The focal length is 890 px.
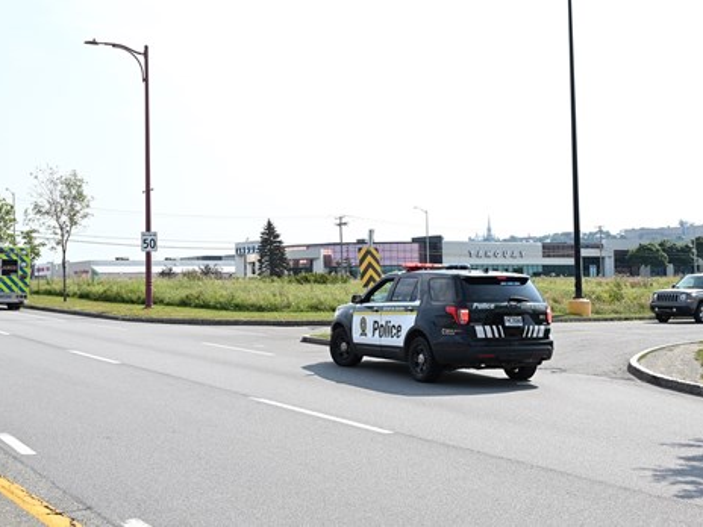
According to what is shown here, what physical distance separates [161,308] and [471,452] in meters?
29.2

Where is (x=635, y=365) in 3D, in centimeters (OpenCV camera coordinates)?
(478, 172, 1505)

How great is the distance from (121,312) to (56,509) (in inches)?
1126

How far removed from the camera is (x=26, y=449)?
8.18 m

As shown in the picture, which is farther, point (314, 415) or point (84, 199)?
point (84, 199)

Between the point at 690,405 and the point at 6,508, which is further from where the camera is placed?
the point at 690,405

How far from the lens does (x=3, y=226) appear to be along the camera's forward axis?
66.8m

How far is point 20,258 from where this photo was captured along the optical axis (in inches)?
1621

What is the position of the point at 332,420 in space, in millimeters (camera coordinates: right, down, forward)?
(-210, 1732, 9818)

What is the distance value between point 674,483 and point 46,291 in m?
54.4

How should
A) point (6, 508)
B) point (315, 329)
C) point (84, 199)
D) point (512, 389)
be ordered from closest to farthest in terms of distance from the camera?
point (6, 508) → point (512, 389) → point (315, 329) → point (84, 199)

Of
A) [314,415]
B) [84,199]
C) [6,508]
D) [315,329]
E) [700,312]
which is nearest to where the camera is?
[6,508]

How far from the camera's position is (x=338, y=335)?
15834 millimetres

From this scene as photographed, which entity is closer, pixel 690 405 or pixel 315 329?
pixel 690 405

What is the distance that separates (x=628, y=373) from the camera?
49.7ft

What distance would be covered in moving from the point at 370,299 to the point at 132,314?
64.2 ft

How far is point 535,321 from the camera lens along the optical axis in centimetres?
1344

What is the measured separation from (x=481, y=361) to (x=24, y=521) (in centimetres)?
827

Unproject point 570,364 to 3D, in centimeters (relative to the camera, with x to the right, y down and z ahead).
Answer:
(403, 186, 1646)

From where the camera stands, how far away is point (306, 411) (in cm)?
1045

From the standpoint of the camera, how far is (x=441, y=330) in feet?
43.0

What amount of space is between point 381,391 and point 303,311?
20981mm

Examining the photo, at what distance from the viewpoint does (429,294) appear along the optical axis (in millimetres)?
13637
